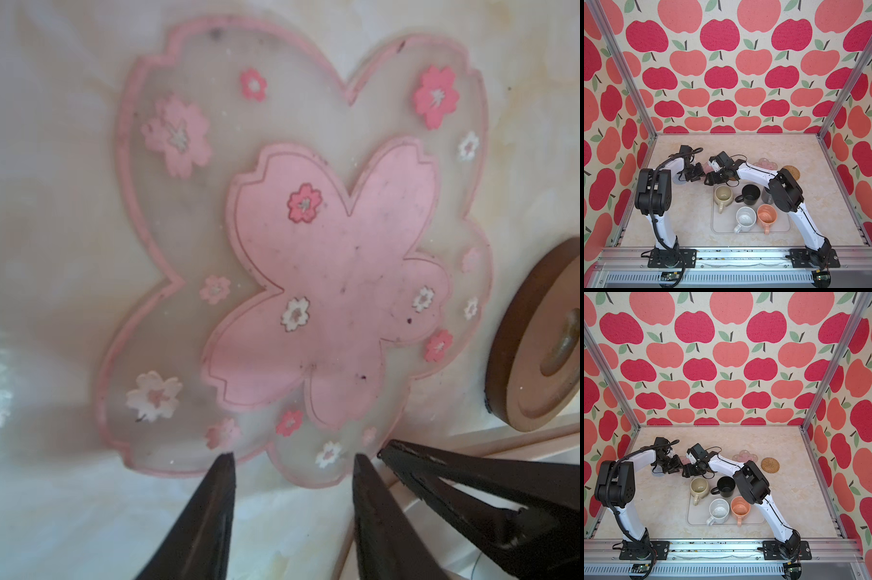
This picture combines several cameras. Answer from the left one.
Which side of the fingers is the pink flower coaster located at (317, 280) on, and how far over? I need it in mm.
9 right

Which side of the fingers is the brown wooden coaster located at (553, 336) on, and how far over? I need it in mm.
146 right

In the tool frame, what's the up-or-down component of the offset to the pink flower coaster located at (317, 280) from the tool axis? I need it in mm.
42 up

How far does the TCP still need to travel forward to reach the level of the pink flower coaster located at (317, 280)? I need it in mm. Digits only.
33

